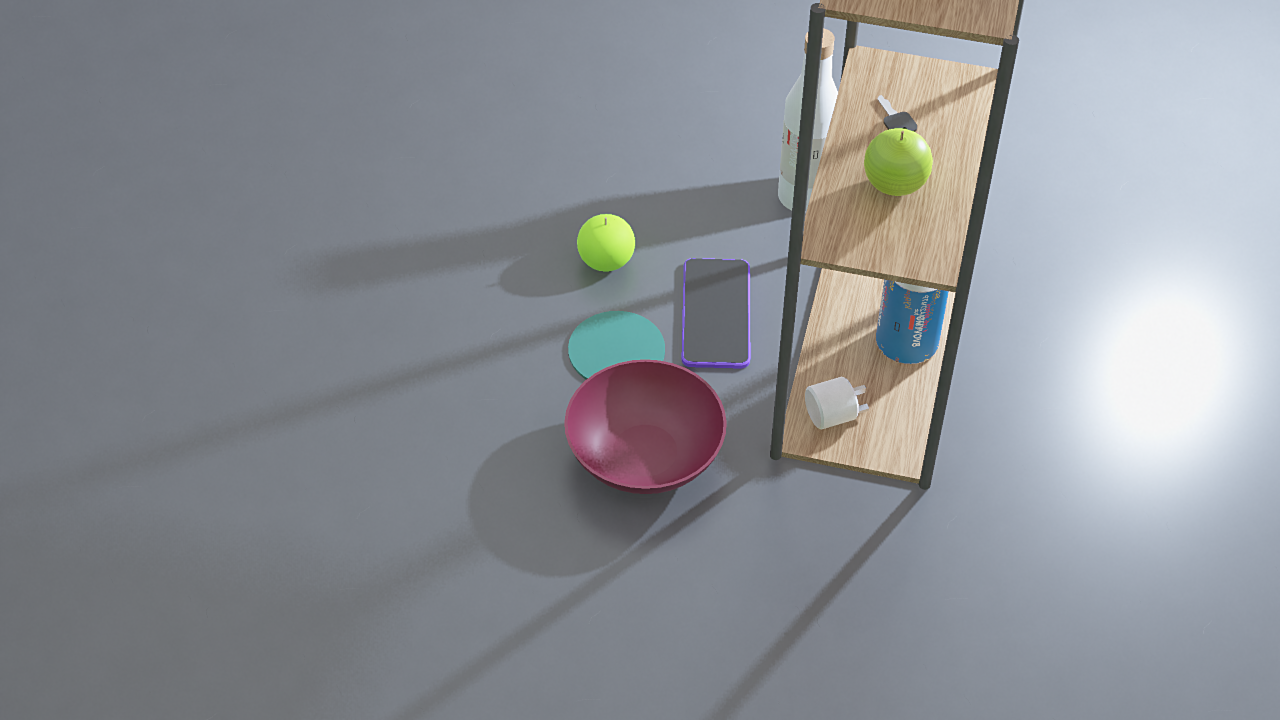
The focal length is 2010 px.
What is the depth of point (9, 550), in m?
1.937
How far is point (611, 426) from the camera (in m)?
2.027
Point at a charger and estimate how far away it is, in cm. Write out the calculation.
Pixel: (833, 402)
Edge pixels: (807, 410), (861, 393)
Size in the image = √((861 - 807)² + (410 - 393)²) = 57 px
True size ≈ 5.7 cm
Distance from the camera = focal length × true size / size in the image = 2010 × 5.7 / 57 = 201.0 cm
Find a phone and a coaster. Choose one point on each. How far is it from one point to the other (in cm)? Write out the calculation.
Phone: at (716, 313), depth ≈ 212.0 cm
Coaster: at (613, 341), depth ≈ 210.0 cm
Difference across the image ≈ 11.3 cm
Depth difference = 212.0 - 210.0 = 2.0 cm
Straight-line distance = √(difference across the image² + depth difference²) = √(11.3² + 2.0²) = 11.5 cm
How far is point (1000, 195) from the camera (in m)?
2.241
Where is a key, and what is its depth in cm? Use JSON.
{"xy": [896, 117], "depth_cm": 189.0}
